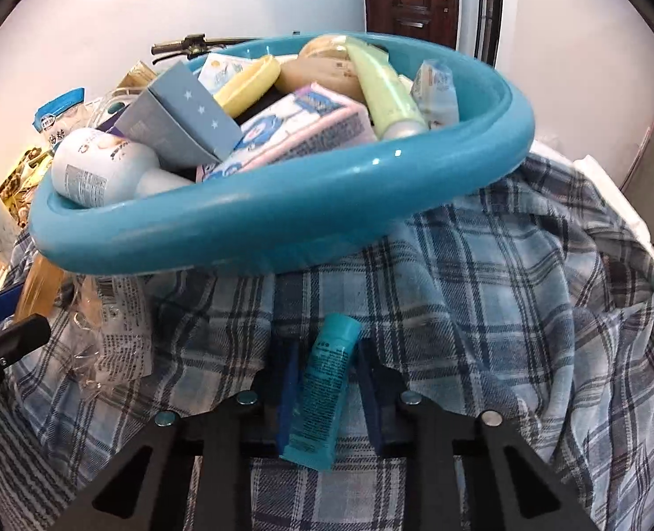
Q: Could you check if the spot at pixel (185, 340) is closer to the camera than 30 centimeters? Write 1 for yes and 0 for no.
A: 1
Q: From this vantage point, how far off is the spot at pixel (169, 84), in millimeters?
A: 70 millimeters
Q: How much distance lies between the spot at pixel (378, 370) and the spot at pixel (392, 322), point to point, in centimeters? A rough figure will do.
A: 4 centimeters
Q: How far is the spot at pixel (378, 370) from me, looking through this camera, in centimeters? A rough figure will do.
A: 9 centimeters
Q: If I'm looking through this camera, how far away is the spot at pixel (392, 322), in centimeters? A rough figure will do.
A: 13 centimeters
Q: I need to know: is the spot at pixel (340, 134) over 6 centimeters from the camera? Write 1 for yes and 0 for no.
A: 1
